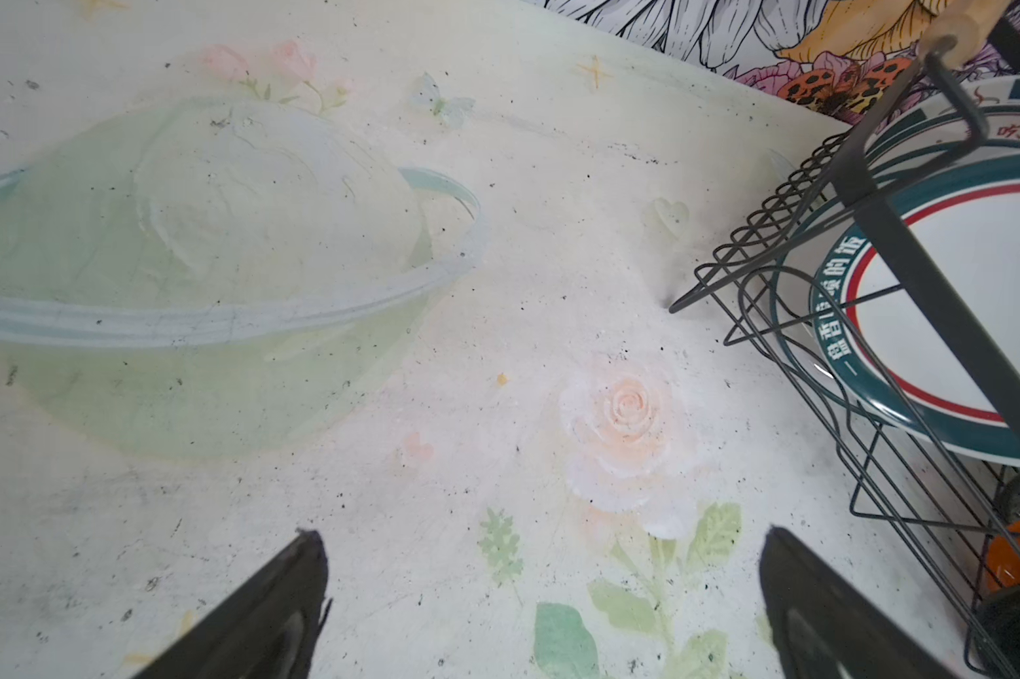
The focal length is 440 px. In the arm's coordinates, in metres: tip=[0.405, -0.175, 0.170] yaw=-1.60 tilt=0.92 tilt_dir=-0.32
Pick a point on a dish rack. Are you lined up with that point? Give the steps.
Dish rack: at (952, 515)
Where the gripper would land if it went straight down: (436, 531)
Error right in the image ≈ 0.422 m
Error up in the image ≈ 0.000 m
Image right, in the arm's axes = (cos(yaw), sin(yaw)) = (cos(-1.60), sin(-1.60)) = (-0.029, -1.000)
Image up, in the arm's axes = (-sin(yaw), cos(yaw)) = (1.000, -0.029)
Move = error right × image right + error up × image up = 0.422 × (-0.029, -1.000) + 0.000 × (1.000, -0.029) = (-0.012, -0.422) m
Goal = tip + move = (0.405, -0.175) + (-0.012, -0.422) = (0.393, -0.597) m
Length of the move = √((-0.012)² + (-0.422)²) = 0.422 m
Lined up (within 0.02 m)? 0.422 ≥ 0.02, so no
